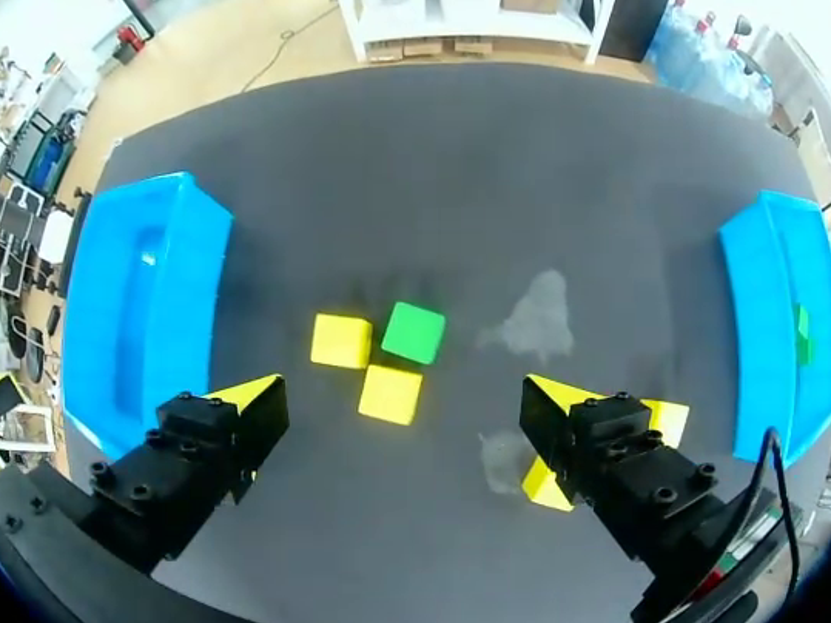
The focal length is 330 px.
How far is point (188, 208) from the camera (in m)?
0.192
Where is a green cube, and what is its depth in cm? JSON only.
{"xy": [415, 332], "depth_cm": 18.3}
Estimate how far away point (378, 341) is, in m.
0.212
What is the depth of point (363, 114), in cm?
26.8
